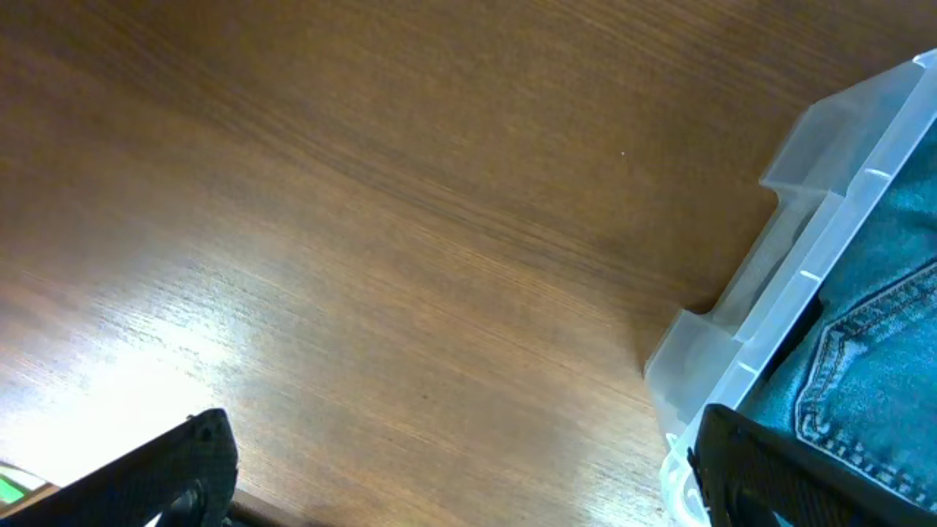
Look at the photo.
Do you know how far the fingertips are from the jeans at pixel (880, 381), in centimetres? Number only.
24.3
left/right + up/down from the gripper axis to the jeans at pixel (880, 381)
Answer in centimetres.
20.1 to the right; 8.0 down
